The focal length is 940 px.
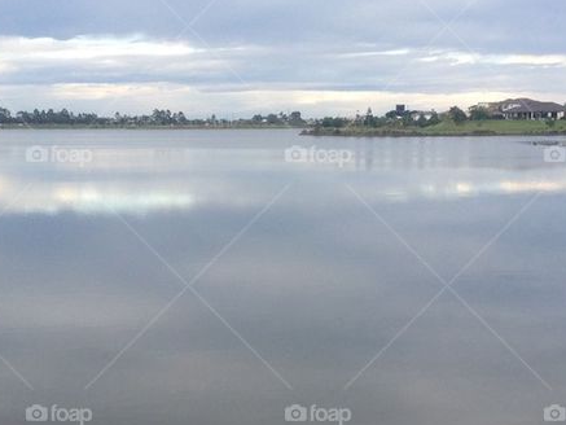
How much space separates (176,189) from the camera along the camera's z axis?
3517 centimetres

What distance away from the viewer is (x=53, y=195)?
3405 centimetres

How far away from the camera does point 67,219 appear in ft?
86.5

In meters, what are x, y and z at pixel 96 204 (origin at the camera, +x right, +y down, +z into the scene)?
(-6.03, -0.26, 30.59)

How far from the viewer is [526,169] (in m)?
51.0

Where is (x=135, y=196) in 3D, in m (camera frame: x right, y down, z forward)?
(-5.14, -0.55, 32.95)

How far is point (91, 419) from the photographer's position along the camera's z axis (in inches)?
378

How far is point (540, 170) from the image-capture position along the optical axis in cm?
4993

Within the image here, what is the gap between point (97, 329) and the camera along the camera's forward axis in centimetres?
1338

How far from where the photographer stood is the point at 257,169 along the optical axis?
50.0m

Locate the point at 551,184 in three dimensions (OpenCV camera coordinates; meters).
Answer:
(11.48, -1.18, 40.36)

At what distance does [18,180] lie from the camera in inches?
1592
